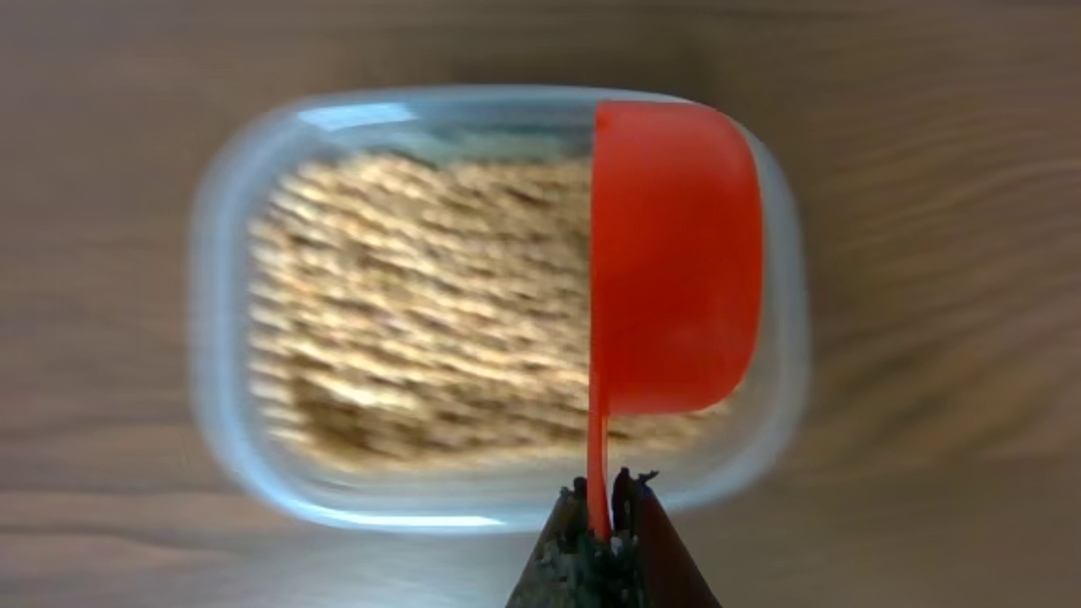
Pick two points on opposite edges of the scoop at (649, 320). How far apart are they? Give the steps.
Physical span ≈ 2.8 cm
Endpoints: (591, 320), (757, 322)
Apparent span = sqrt((757 - 591)^2 + (322 - 320)^2) = 166 px
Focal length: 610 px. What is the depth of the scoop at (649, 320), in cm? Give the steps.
Depth = focal length * physical span / apparent span = 610 * 2.8 / 166 = 10.3 cm
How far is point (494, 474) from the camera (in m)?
0.182
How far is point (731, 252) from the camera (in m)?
0.100
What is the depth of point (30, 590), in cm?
21.3
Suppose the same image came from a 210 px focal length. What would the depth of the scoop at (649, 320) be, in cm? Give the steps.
Depth = focal length * physical span / apparent span = 210 * 2.8 / 166 = 3.5 cm
